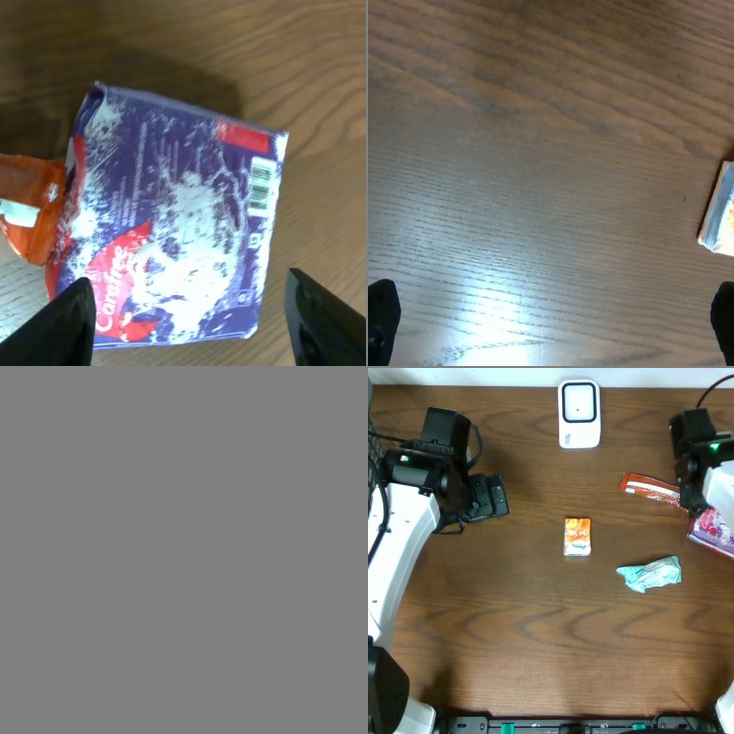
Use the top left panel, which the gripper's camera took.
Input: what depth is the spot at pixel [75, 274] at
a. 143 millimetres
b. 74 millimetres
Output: a.
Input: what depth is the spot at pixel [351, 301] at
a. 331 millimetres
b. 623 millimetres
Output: a.
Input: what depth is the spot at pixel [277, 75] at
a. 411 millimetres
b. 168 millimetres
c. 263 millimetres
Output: c.
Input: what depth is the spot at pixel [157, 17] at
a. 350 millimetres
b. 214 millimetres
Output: b.
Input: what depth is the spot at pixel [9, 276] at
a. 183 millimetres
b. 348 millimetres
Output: a.
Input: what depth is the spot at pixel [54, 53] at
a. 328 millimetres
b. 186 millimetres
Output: b.
